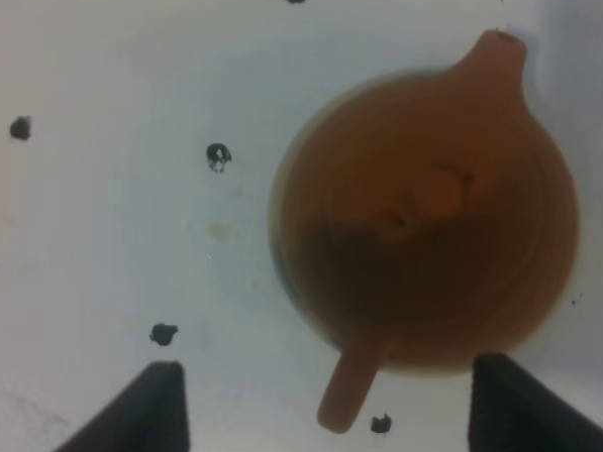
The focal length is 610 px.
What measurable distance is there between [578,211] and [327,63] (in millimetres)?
108

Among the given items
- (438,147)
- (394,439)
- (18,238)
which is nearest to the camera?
(438,147)

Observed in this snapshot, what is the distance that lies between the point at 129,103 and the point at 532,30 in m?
0.158

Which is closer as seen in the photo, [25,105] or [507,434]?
[507,434]

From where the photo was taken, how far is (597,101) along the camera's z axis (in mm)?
226

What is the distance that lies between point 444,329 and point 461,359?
15 millimetres

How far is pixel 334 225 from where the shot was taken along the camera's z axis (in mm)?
165

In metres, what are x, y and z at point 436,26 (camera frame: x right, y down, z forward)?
(0.052, -0.076, 0.235)

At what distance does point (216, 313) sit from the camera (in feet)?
0.761

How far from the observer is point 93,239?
0.240 meters

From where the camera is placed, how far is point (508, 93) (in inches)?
6.69

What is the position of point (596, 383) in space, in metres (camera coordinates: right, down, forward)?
(0.103, 0.055, 0.215)

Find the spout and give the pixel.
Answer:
(499,50)

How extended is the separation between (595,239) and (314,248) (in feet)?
0.371

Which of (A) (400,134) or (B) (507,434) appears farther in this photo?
(A) (400,134)

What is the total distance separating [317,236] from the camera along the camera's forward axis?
16.9cm

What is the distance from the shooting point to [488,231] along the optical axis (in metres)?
0.160

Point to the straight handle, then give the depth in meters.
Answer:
(348, 390), 0.168 meters

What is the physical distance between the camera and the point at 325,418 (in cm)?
17.0
